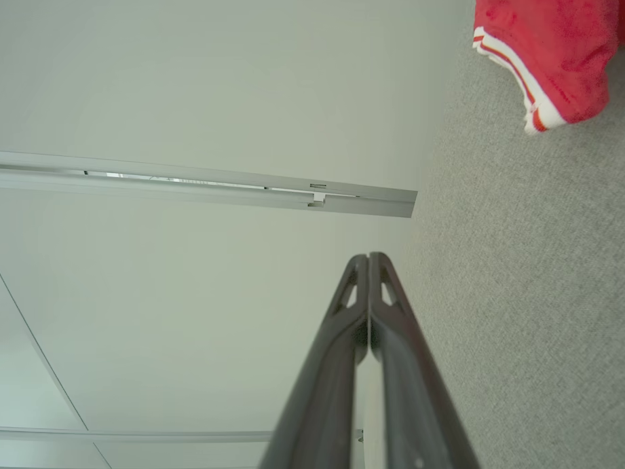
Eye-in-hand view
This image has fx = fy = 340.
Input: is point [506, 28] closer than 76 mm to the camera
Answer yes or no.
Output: no
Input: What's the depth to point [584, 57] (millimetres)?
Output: 109 mm
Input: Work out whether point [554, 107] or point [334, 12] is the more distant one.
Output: point [334, 12]
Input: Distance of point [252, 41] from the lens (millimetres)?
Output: 546 mm
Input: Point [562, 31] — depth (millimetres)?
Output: 113 mm
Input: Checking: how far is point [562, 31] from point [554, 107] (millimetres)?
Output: 28 mm
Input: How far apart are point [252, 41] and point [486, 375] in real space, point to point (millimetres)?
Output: 565 mm
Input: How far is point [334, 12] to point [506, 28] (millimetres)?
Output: 464 mm
